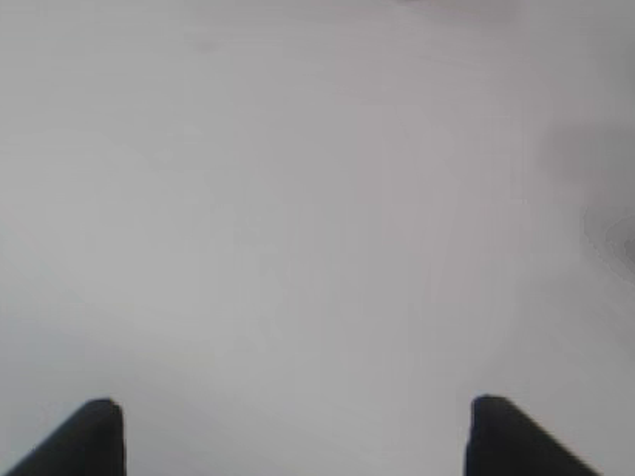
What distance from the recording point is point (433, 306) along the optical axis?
0.334 m

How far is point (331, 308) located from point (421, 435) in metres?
0.066

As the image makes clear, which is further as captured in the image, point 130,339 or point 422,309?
point 422,309

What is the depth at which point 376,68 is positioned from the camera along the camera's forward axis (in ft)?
1.118

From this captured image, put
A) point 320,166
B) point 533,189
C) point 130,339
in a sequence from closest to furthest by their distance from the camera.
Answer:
point 130,339, point 320,166, point 533,189

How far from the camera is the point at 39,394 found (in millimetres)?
285

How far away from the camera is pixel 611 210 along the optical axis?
364mm

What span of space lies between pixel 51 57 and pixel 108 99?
2.7 centimetres

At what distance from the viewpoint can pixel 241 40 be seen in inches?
12.81

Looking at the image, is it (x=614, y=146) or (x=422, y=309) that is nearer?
(x=422, y=309)

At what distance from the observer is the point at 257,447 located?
30.5 centimetres

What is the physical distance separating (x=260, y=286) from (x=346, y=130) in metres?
0.079

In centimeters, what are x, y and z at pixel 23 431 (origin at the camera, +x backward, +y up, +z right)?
(-28.2, -7.3, -11.1)

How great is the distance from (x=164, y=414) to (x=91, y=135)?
0.115m

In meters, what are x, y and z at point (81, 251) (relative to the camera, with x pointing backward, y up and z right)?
(-0.297, -0.005, -0.093)

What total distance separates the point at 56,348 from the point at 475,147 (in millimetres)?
200

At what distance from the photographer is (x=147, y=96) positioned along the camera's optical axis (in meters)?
0.311

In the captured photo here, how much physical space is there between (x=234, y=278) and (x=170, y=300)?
2.7cm

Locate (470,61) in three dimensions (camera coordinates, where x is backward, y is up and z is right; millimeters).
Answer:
(-354, 81, 70)

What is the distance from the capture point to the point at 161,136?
12.24 inches

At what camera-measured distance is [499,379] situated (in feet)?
1.109

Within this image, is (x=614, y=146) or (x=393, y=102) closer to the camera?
(x=393, y=102)

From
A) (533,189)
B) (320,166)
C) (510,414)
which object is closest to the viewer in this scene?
(510,414)
